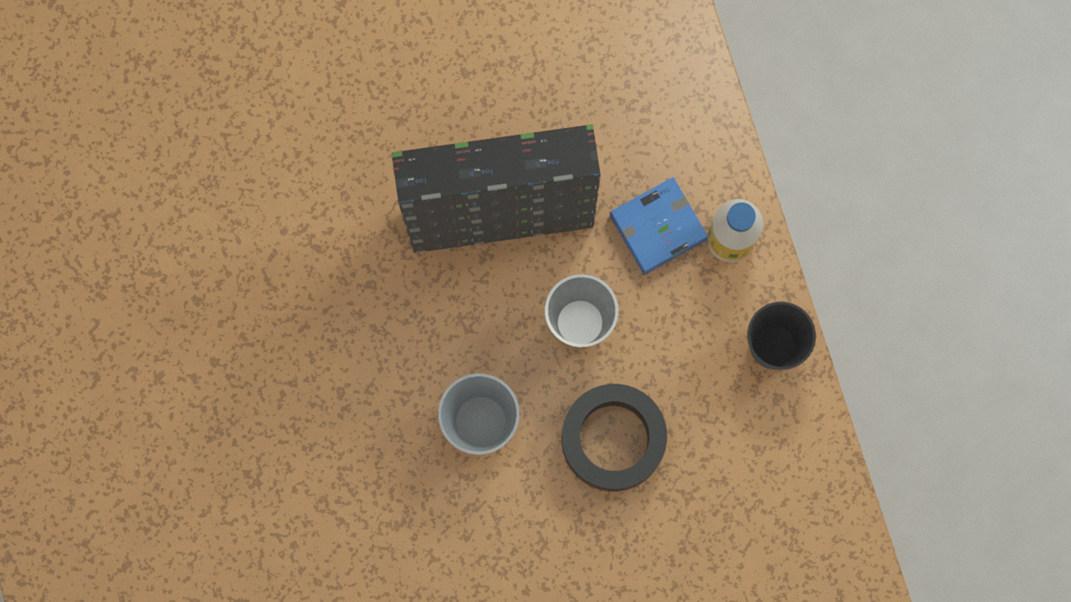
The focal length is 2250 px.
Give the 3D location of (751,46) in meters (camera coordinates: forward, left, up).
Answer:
(3.292, -0.317, 0.373)

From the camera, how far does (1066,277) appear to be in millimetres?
3240

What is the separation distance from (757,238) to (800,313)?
0.305 ft

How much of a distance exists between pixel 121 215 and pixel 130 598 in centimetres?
42.9

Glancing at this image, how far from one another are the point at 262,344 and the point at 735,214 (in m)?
0.55

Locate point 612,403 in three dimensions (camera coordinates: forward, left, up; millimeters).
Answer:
(2472, -85, -113)

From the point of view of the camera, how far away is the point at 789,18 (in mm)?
3299

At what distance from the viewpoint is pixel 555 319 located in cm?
248.3

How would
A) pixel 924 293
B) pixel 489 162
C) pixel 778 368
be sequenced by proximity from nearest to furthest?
pixel 489 162
pixel 778 368
pixel 924 293

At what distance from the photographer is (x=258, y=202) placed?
2535 millimetres

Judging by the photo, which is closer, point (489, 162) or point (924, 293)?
point (489, 162)

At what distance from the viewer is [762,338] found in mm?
2507

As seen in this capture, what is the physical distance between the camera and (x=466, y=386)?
2.44 m

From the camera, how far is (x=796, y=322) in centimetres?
246.7

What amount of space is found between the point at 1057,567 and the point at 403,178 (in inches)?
53.80

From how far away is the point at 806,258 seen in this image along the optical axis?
3.24 m

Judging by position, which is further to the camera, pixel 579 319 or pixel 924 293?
pixel 924 293
